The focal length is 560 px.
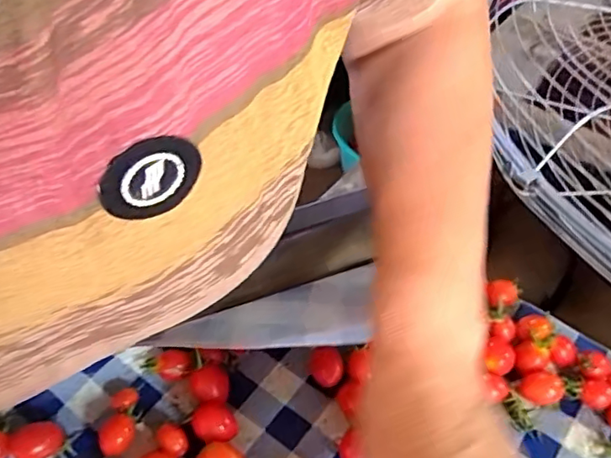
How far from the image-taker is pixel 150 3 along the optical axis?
17.6 cm

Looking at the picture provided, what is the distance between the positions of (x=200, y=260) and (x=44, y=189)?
0.222 feet

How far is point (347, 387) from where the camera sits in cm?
39.9

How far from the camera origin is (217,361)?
0.399m

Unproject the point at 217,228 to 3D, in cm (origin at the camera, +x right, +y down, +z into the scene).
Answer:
(-3.6, 0.0, 22.7)

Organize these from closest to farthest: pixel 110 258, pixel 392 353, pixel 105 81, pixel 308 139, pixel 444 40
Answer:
pixel 105 81 < pixel 110 258 < pixel 308 139 < pixel 392 353 < pixel 444 40

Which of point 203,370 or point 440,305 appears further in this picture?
point 203,370

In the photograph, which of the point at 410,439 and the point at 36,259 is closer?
the point at 36,259

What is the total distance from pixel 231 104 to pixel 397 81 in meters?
0.133

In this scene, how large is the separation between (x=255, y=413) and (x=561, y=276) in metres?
0.353

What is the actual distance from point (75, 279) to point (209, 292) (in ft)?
0.199

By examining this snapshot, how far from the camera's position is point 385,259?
0.304 meters

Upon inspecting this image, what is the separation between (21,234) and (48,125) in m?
0.042

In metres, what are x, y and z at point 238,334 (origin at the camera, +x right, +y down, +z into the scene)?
(-0.046, 0.072, 0.372)

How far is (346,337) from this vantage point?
370 millimetres

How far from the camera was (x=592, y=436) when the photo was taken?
1.329 ft

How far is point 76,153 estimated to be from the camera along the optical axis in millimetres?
186

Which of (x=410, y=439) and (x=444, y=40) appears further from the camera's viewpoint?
(x=444, y=40)

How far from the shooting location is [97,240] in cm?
20.3

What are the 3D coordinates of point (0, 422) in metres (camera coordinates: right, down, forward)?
(-0.202, 0.128, 0.355)

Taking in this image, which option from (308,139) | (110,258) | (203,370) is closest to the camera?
(110,258)

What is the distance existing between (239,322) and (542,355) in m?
0.228

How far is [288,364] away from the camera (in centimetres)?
42.0
